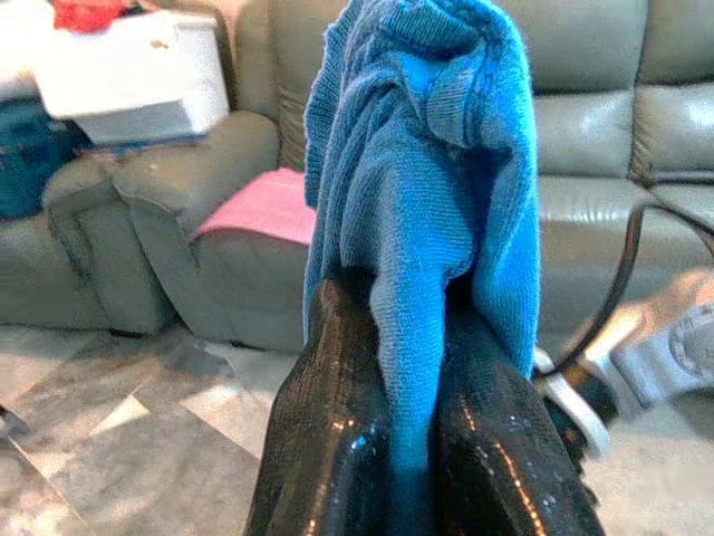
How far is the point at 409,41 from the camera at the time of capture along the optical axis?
0.078 m

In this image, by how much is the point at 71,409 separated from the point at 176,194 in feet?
2.098

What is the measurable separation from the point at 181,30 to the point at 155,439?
100.7cm

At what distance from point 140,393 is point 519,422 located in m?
1.314

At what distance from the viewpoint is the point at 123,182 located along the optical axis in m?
1.030

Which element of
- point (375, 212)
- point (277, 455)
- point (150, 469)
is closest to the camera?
point (277, 455)

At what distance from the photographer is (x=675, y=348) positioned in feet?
0.840

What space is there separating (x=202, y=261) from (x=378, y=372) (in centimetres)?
108.9

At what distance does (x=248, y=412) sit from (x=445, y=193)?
1.147m

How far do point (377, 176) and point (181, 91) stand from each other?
3.909 feet

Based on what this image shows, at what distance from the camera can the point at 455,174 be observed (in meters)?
0.071

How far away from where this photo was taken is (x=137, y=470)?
1.000m

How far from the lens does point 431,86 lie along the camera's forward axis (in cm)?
7.1

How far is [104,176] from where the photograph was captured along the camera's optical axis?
1047 mm

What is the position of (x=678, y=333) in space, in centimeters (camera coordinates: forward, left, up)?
(25.5, -18.5, -3.9)

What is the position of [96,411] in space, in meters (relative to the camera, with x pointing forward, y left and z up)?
(1.135, 0.673, -0.375)

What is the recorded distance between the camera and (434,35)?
7.4cm

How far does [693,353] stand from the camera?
252 millimetres

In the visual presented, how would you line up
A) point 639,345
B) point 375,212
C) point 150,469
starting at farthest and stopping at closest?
point 150,469
point 639,345
point 375,212

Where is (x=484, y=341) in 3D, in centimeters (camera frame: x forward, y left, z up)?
(6.6, -1.9, -1.1)

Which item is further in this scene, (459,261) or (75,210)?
(75,210)

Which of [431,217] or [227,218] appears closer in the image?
[431,217]
